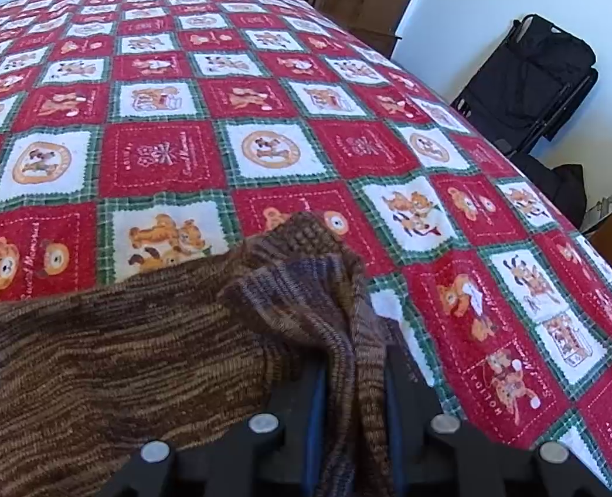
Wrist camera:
Out of the red patchwork bedspread near [482, 193] and pixel [482, 247], the one further from the camera is the red patchwork bedspread near [482, 193].
The brown knitted garment near [101, 351] is at a depth of 12.6 cm.
The distance between the lens and pixel [136, 83] is 31.9 cm.
Measured point to point, the red patchwork bedspread near [482, 193] and the brown knitted garment near [101, 351] are 36.4 cm apart.
The distance separating pixel [587, 69] and pixel [123, 121] is roughly 181.6 cm.
Between pixel [272, 17] and pixel [123, 121], the one that lies farther from the camera is pixel [272, 17].
